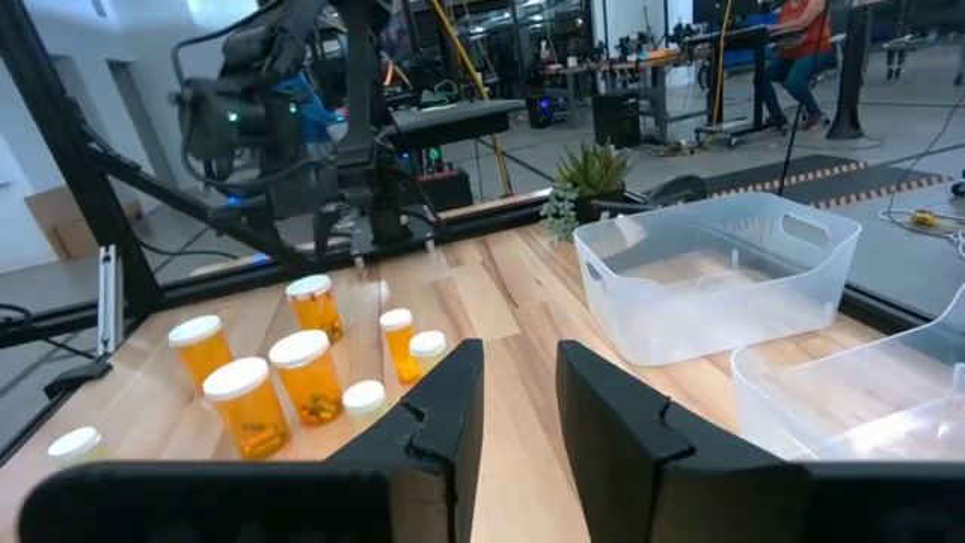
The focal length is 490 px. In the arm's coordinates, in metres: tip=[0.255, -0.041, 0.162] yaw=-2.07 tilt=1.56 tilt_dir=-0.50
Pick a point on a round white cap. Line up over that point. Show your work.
Round white cap: pixel (202, 326)
Where the gripper would land: below the picture
Gap right in the picture ≈ -0.273 m
Gap up in the picture ≈ 0.278 m
Picture right, in the arm's axes = (cos(yaw), sin(yaw)) = (cos(-2.07), sin(-2.07)) = (-0.479, -0.878)
Picture up, in the arm's axes = (-sin(yaw), cos(yaw)) = (0.878, -0.479)
Move = gap right * picture right + gap up * picture up = -0.273 * (-0.479, -0.878) + 0.278 * (0.878, -0.479) = (0.375, 0.107) m
New position = tip + move = (0.255, -0.041) + (0.375, 0.107) = (0.630, 0.066) m
Distance to move = sqrt(0.375^2 + 0.107^2) = 0.390 m
Already lined up (within 0.02 m)? 0.390 >= 0.02, so no
